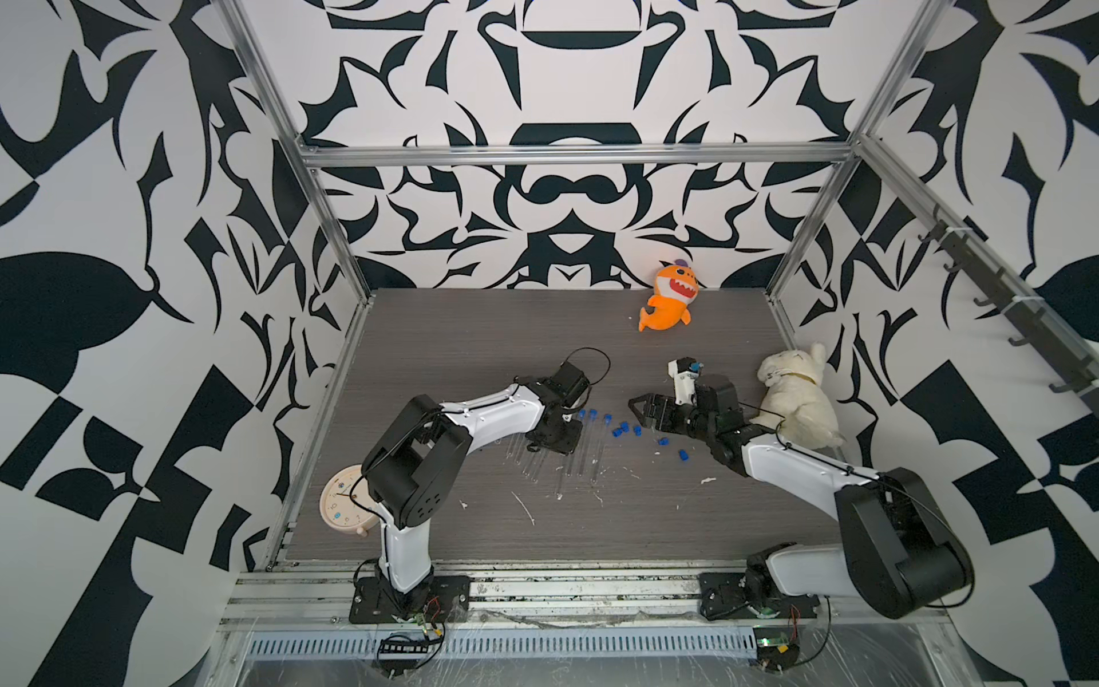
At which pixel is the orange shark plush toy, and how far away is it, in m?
(675, 286), 1.142 m
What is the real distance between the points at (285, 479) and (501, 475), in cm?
45.9
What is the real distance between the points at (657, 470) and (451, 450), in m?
0.56
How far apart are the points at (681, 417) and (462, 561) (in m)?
0.49
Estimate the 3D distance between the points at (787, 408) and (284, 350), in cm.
105.8
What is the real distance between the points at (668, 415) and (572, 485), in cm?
24.7
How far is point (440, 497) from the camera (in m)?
0.51
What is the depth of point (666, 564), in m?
0.81
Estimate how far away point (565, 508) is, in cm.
85.7
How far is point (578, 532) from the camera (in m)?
0.83
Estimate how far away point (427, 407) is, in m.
0.53
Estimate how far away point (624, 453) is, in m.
0.93
